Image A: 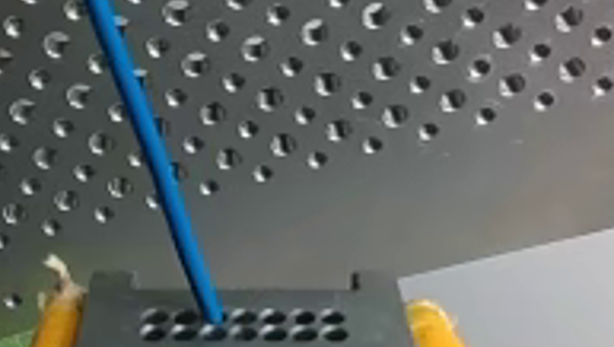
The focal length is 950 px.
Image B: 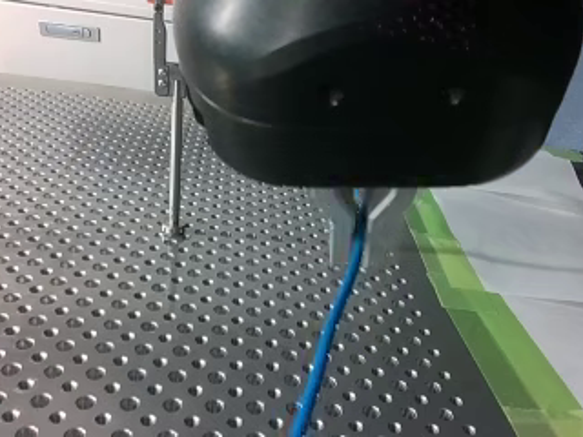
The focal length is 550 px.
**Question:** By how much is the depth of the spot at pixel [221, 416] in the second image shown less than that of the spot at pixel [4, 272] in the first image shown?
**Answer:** 8.8 centimetres

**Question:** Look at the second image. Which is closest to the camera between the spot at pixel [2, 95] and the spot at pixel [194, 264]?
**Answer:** the spot at pixel [194, 264]

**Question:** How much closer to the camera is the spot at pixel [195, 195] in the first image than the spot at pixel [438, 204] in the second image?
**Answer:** 21.1 centimetres

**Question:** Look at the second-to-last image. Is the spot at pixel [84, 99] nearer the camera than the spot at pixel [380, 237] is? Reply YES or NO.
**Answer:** YES

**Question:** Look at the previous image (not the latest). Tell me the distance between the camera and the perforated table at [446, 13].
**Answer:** approximately 31.2 centimetres

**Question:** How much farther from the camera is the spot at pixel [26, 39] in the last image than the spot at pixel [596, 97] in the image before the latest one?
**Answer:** 81.9 centimetres

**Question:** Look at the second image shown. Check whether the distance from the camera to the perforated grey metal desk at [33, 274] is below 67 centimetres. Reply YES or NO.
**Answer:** YES

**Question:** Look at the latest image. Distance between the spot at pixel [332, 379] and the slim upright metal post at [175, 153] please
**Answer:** approximately 19.6 centimetres

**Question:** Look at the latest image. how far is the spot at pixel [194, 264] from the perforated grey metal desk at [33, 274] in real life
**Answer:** approximately 9.9 centimetres

